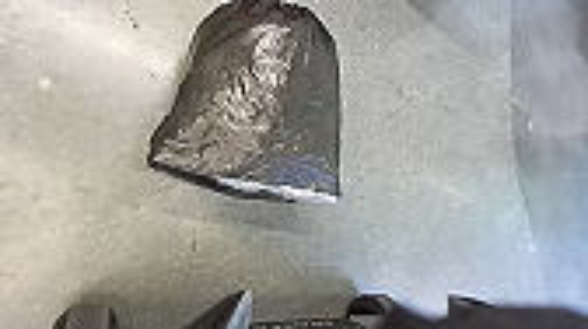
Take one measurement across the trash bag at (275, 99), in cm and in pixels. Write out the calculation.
Real size ≈ 26.1 cm
Opposite edges: (179, 95), (336, 103)
Apparent size = √((336 - 179)² + (103 - 95)²) = 157 px
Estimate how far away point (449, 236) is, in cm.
101.1
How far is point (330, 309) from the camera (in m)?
0.751
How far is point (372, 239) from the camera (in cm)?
83.4
